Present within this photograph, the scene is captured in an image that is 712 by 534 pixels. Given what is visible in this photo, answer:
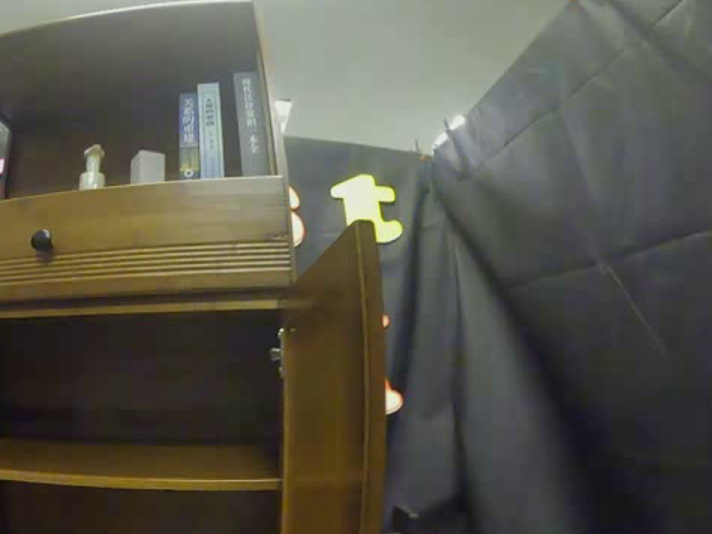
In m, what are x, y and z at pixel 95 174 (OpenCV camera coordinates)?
(-0.448, -0.206, 0.762)

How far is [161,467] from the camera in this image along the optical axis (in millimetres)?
485

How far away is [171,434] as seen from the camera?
2.376 feet

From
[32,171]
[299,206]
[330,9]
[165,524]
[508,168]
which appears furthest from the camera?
[330,9]

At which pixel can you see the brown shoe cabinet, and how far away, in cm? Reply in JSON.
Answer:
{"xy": [90, 248], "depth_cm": 48.9}

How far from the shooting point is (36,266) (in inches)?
18.37

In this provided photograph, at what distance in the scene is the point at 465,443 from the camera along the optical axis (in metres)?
1.144

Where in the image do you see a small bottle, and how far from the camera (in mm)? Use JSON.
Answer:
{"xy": [92, 167], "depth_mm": 764}

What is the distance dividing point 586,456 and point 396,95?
5.093 feet

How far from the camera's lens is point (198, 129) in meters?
0.718

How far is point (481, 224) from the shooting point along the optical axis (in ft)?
4.167

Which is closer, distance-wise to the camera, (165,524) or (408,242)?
(165,524)

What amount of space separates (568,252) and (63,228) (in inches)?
35.00

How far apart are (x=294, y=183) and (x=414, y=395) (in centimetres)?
77.0

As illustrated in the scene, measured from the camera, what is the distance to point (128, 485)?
1.383 ft

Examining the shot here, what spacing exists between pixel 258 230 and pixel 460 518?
1041 millimetres

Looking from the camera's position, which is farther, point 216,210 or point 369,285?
point 216,210

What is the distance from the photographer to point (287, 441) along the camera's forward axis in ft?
1.518

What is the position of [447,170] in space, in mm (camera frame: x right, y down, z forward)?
(302, -343, 1484)
